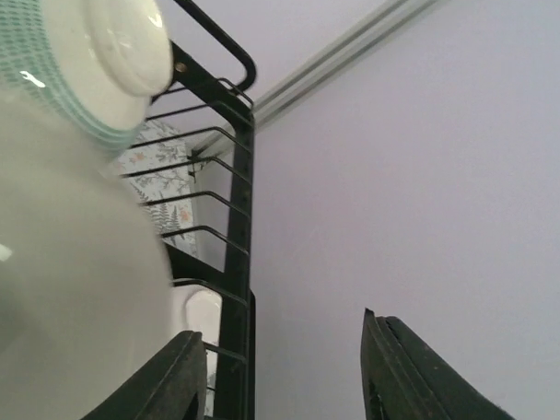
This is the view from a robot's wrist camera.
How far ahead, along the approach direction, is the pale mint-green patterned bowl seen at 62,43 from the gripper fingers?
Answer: Close to 2.6 inches.
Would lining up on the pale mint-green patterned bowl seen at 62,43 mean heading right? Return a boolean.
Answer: false
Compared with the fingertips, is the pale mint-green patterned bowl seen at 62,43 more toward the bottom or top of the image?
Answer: The pale mint-green patterned bowl seen at 62,43 is nearer the top of the image than the fingertips.
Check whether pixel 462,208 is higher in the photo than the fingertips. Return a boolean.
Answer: True.
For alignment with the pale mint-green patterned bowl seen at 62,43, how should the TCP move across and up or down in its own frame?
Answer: It's 2.9 inches left and 2.6 inches up in the gripper's frame.
